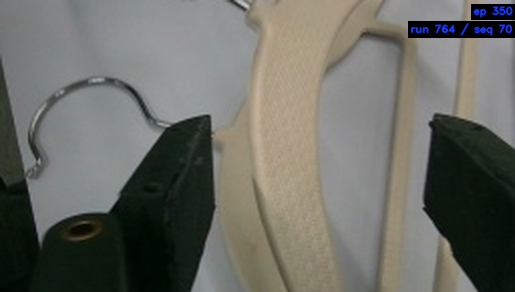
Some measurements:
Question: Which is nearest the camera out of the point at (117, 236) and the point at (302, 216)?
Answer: point at (117, 236)

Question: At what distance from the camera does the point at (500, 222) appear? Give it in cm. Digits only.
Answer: 7.1

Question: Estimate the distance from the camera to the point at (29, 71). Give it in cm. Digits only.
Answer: 20.3

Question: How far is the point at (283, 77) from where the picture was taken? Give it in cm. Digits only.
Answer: 10.2

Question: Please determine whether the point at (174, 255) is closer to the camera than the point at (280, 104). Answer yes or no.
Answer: Yes

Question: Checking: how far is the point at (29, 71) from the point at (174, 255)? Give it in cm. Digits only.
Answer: 16.9

